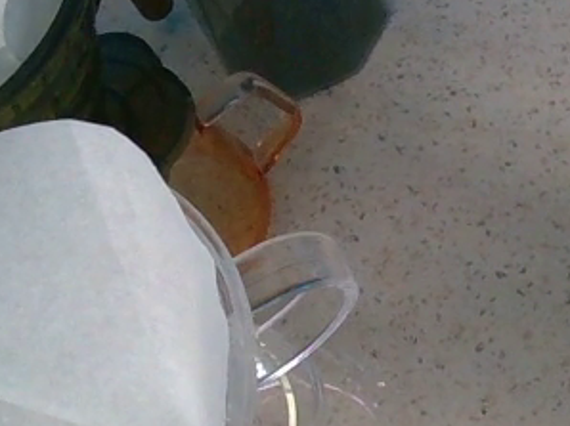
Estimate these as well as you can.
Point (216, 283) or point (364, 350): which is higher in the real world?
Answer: Point (216, 283) is higher.
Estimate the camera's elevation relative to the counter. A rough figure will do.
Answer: The camera is at 31 cm.
